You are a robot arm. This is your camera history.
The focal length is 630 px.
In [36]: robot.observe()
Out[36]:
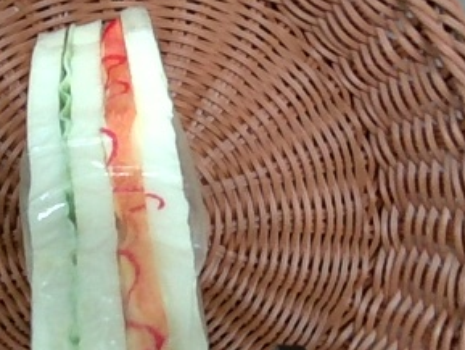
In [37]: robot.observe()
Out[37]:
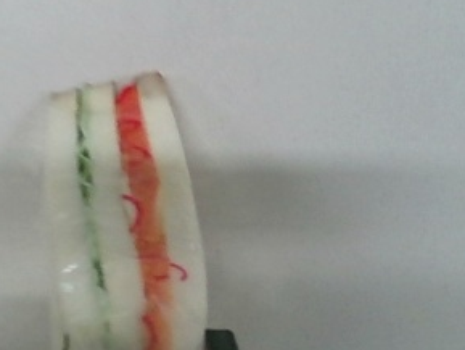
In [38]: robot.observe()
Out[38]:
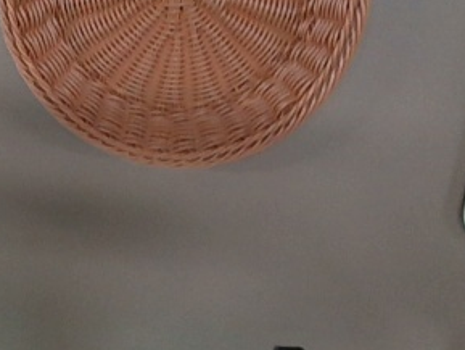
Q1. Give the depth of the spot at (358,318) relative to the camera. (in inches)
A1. 25.6

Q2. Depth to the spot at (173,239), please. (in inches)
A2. 24.1

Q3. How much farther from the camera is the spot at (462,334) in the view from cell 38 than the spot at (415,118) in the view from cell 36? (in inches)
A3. 15.7

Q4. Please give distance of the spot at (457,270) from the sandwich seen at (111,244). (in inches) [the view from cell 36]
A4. 6.0

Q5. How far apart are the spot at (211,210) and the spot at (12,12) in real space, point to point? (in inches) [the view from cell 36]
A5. 4.7

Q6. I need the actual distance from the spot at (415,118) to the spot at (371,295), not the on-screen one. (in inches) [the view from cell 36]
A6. 3.2

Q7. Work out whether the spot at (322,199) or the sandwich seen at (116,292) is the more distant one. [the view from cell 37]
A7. spot at (322,199)

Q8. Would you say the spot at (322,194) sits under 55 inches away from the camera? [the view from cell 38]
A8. Yes

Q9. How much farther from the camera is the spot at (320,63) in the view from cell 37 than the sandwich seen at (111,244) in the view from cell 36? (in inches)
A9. 3.6

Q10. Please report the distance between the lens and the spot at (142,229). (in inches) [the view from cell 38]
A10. 23.9

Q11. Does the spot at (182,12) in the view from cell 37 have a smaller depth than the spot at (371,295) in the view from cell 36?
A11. Yes

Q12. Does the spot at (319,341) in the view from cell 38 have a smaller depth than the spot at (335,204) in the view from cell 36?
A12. No

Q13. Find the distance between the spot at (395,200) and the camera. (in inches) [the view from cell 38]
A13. 24.1

